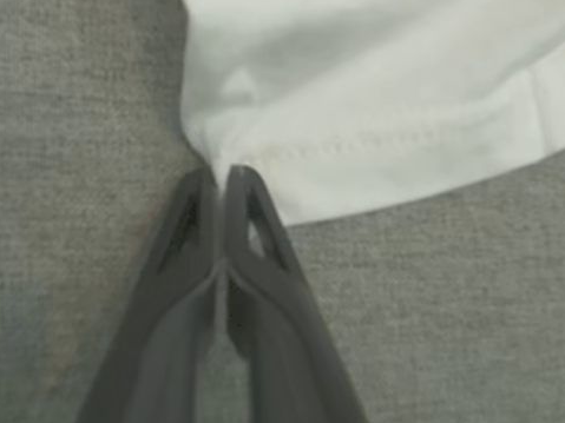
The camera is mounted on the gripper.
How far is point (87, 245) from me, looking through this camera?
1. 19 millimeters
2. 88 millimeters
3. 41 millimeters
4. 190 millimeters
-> 2
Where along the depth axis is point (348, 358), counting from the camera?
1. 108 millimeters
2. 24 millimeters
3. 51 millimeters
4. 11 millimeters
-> 1
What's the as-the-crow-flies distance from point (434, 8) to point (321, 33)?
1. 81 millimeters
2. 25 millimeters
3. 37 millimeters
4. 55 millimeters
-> 2
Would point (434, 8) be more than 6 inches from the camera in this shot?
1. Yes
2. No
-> 2
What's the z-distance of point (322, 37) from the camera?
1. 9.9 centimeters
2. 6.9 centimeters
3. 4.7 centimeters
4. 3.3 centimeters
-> 1
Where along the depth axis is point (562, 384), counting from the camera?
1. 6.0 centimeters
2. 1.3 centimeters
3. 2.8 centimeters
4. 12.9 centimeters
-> 4
